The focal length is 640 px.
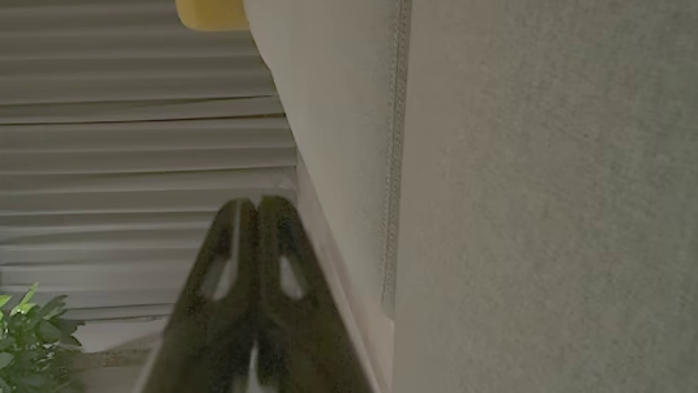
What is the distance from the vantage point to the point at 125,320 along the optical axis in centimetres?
428.0

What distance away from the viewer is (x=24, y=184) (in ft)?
12.463

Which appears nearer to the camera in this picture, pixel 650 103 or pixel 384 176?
pixel 650 103

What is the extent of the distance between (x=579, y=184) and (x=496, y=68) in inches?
2.75

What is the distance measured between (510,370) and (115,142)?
12.671 feet

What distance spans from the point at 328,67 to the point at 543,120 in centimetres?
51.4

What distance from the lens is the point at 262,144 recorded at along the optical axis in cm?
395.7

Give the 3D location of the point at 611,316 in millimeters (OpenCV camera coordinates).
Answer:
(74, 34, 198)

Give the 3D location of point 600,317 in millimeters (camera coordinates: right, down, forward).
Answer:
(72, 35, 201)

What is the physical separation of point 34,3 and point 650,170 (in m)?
3.873

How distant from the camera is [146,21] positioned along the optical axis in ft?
11.656

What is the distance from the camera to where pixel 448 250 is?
31.8cm

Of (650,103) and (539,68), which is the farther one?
(539,68)

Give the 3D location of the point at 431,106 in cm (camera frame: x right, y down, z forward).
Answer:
(4.1, -4.7, 34.0)

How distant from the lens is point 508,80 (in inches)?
9.83

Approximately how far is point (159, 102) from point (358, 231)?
10.879ft

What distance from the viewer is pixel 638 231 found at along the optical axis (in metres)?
0.184

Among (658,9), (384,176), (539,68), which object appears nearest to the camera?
(658,9)

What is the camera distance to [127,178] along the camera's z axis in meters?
3.892

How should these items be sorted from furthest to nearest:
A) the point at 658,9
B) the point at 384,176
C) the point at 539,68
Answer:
the point at 384,176 → the point at 539,68 → the point at 658,9

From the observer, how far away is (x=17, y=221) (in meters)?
3.884

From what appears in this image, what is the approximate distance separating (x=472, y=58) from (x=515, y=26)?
0.041m
